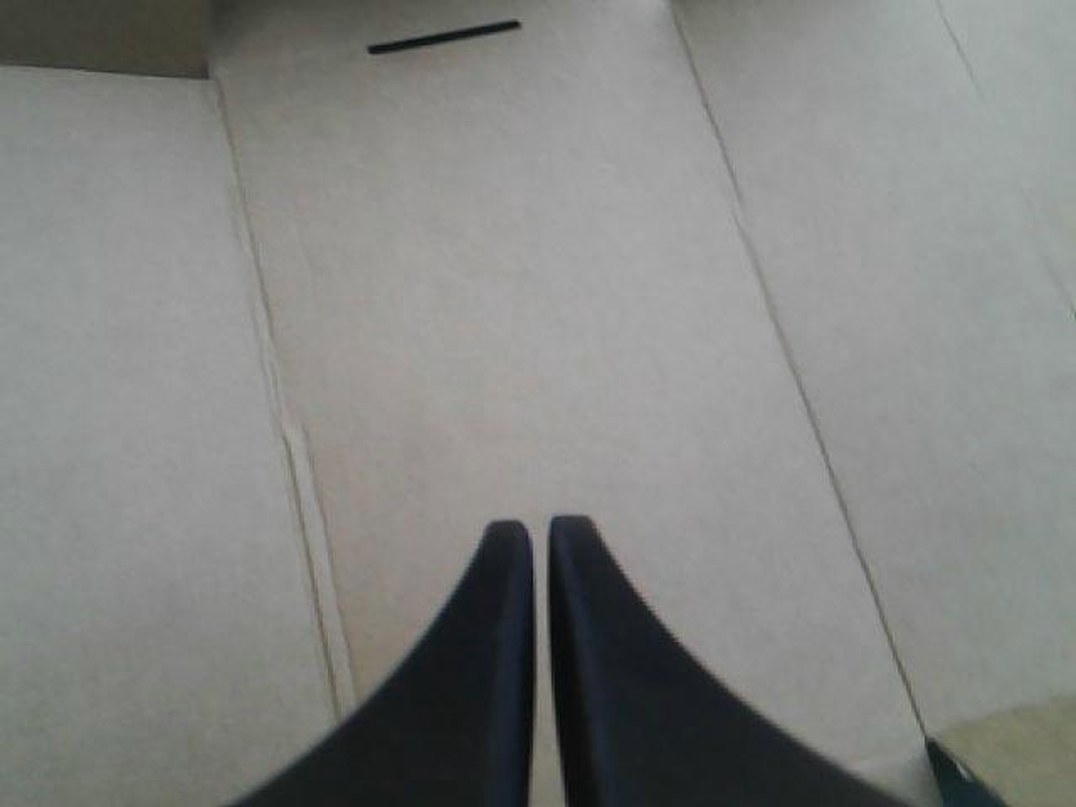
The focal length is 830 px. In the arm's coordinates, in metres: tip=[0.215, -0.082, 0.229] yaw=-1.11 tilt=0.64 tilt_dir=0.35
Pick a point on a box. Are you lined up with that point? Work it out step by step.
Box: at (538, 303)
Going straight down, the gripper lands at: (499, 592)
Offset right in the picture ≈ 0.017 m
Offset up in the picture ≈ 0.106 m
Picture right, in the arm's axes = (cos(yaw), sin(yaw)) = (cos(-1.11), sin(-1.11)) = (0.445, -0.896)
Picture up, in the arm's axes = (-sin(yaw), cos(yaw)) = (0.896, 0.445)
Move = offset right * picture right + offset up * picture up = 0.017 * (0.445, -0.896) + 0.106 * (0.896, 0.445) = (0.103, 0.032) m
Target = tip + move = (0.215, -0.082) + (0.103, 0.032) = (0.318, -0.050) m
Distance to move = sqrt(0.103^2 + 0.032^2) = 0.108 m
Lined up (within 0.02 m)? 0.108 >= 0.02, so no
